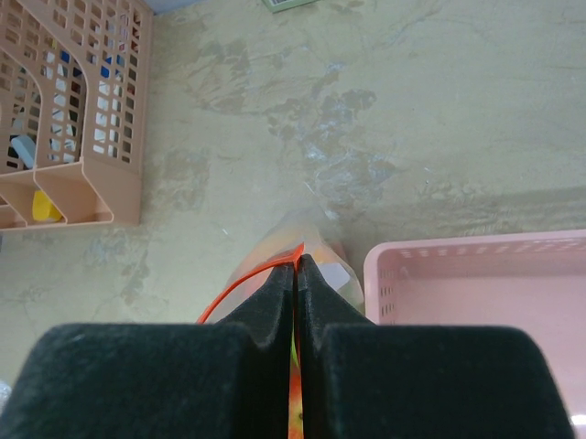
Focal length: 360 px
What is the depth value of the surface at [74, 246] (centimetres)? 51.3 cm.
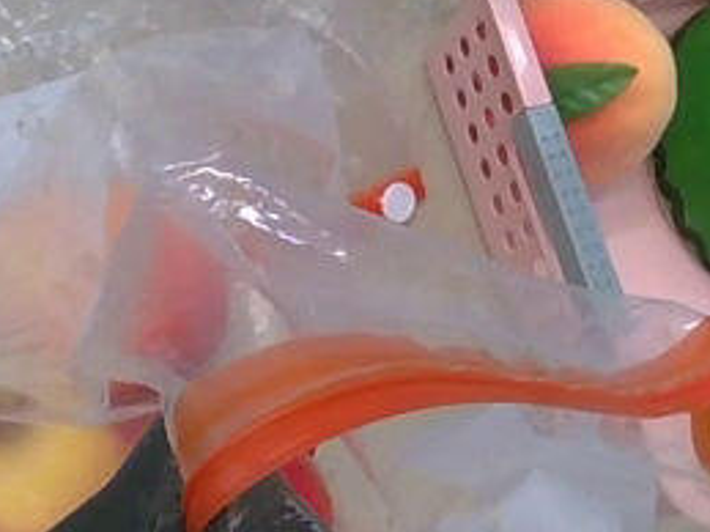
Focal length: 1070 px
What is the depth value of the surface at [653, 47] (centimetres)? 38.6 cm.
